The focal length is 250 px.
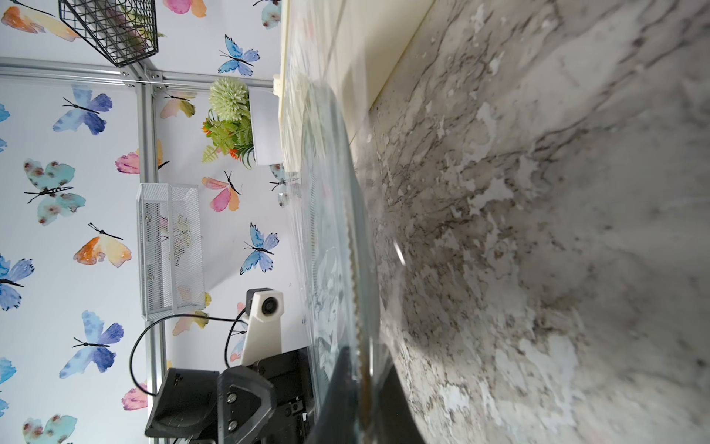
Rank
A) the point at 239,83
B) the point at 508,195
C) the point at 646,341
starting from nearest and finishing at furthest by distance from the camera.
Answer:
the point at 646,341, the point at 508,195, the point at 239,83

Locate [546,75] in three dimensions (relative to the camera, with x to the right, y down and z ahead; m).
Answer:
(0.072, -0.051, 0.094)

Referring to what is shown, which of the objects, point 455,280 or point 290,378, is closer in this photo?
point 455,280

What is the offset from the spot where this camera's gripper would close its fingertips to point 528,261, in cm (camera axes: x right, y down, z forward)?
(7.4, -3.4, 1.2)

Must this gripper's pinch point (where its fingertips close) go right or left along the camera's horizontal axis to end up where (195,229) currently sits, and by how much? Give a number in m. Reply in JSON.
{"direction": "left", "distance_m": 0.384}

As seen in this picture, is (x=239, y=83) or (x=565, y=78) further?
(x=239, y=83)

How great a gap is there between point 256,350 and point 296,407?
7.0 centimetres

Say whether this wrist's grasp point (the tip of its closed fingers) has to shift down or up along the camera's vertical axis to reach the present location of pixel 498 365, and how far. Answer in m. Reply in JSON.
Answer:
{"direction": "down", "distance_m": 0.019}

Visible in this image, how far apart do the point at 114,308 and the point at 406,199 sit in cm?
81.0

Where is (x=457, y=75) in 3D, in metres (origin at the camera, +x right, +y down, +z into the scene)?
(0.055, -0.074, 0.136)

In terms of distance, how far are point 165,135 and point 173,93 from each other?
0.113 m

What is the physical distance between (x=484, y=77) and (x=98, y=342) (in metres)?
0.918

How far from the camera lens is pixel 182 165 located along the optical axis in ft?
2.281

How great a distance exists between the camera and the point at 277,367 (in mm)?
270

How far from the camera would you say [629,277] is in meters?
0.077

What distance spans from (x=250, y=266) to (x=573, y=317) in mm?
750

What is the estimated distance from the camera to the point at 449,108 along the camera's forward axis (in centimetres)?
14.4

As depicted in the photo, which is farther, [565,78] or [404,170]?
[404,170]

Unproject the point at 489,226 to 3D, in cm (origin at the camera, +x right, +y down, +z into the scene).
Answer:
(6.7, 0.3, 12.5)

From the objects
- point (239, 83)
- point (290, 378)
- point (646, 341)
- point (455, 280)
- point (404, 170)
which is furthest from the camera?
point (239, 83)

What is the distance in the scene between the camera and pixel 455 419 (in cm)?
16.2

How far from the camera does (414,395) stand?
210mm

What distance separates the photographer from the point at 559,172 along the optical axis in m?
0.093

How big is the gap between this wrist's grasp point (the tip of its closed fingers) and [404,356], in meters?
0.148

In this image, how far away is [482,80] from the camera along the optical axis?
121mm

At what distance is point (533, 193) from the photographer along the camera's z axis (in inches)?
4.05

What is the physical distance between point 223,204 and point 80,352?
45.6 cm
